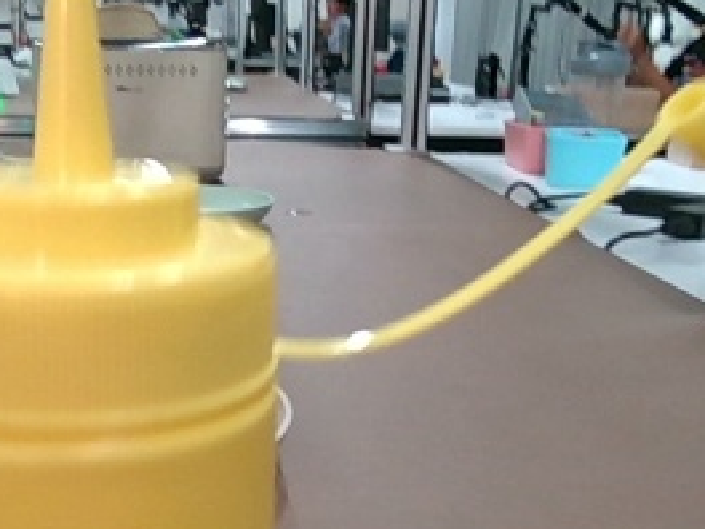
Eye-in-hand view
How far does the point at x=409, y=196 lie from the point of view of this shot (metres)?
The camera is 1.313 m from the point at x=409, y=196.
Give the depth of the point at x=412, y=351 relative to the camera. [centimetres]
Around 66.7 cm.
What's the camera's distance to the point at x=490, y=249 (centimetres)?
Maybe 100.3 cm.
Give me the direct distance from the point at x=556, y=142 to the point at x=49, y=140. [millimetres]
About 1451 mm.
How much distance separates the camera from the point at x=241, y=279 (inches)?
Its depth is about 4.9 in.
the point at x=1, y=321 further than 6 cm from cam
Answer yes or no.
Yes
